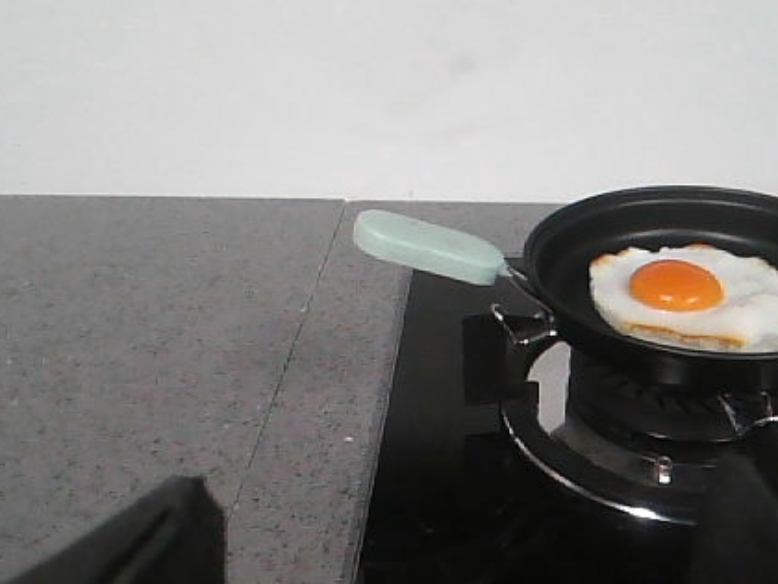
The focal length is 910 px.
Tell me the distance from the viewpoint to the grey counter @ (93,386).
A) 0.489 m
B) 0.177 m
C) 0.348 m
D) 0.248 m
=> A
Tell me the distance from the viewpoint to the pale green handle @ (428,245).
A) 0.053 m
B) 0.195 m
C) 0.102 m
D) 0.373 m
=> D
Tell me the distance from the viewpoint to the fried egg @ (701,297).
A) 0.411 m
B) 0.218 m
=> A
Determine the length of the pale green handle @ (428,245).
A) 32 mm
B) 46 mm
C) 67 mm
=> C
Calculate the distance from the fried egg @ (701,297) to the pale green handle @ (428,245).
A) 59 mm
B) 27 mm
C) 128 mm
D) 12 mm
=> C
